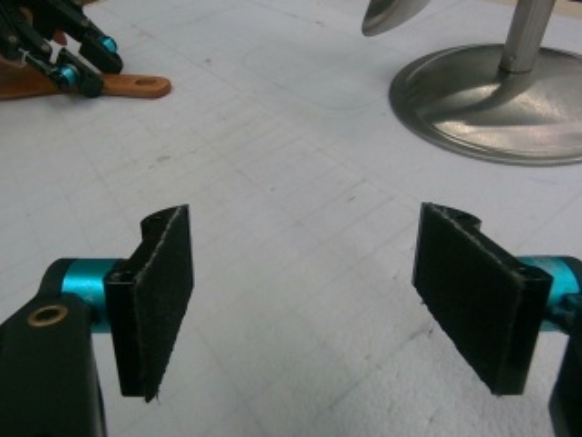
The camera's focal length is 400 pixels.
Prompt: the depth at the spatula near (137, 86)? In inches, please. Answer in JSON.
Response: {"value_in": 12.5}

Prompt: Please report the distance between the lens and the surface at (290, 334). In inches, please. Answer in JSON.
Response: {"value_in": 6.4}

Prompt: Camera-to-surface at (537, 44) range? In inches, please. Answer in JSON.
Response: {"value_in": 9.5}

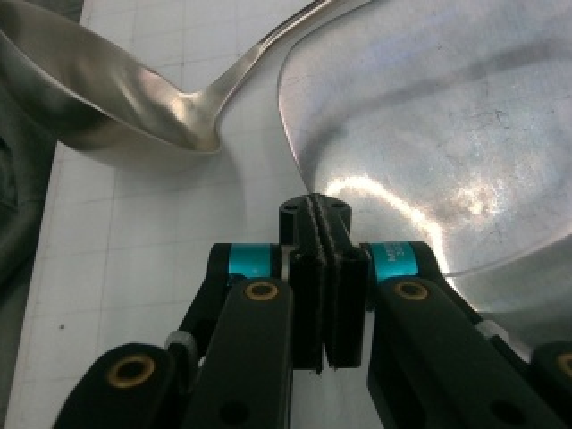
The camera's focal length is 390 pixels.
Prompt: the depth at the surface at (59, 40)? In inches, please. Answer in JSON.
Response: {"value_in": 4.4}

Prompt: Please report the distance between the lens and the surface at (462, 61). In inches, please. Answer in JSON.
Response: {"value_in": 5.6}

Prompt: Camera-to-surface at (302, 106) range? In inches, please. Answer in JSON.
Response: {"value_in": 5.6}

